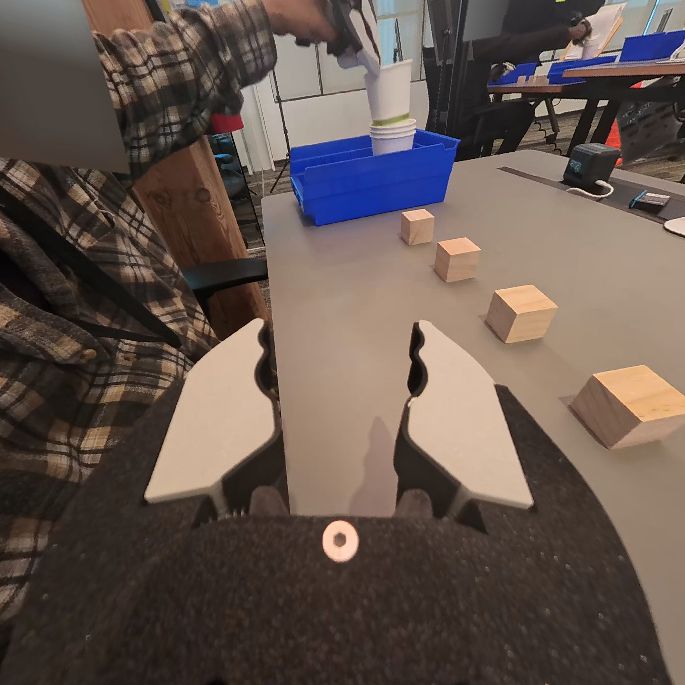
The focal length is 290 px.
Checking: how far is the point at (352, 353) from the point at (355, 345)? Use metres.
around 0.01 meters
Tell me the distance from the viewpoint to the point at (528, 28). Use metres.
around 2.16 meters
The point at (242, 191) — depth? Use metres.
around 2.27 meters
